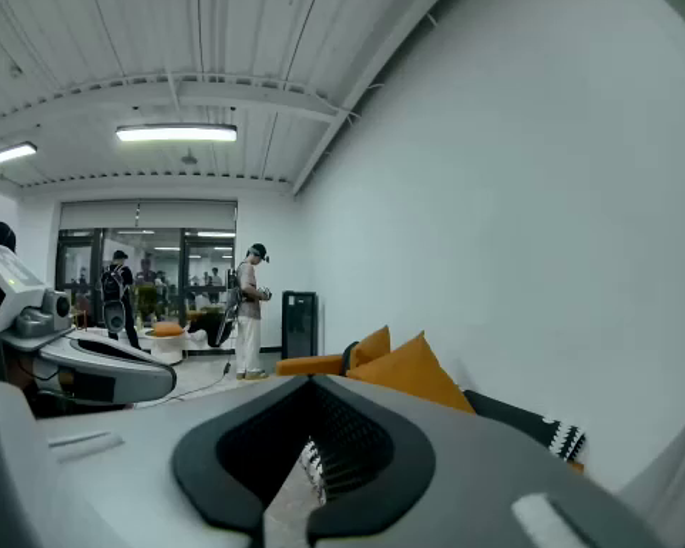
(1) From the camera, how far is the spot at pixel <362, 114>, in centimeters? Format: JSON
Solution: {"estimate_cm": 175}
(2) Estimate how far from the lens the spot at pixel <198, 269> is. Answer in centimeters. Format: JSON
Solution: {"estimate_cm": 294}
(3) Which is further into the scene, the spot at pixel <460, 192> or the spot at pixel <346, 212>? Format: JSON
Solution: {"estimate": "spot at pixel <346, 212>"}
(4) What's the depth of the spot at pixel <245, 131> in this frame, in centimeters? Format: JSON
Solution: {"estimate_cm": 205}
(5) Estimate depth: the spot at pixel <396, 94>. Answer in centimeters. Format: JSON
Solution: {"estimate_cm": 132}
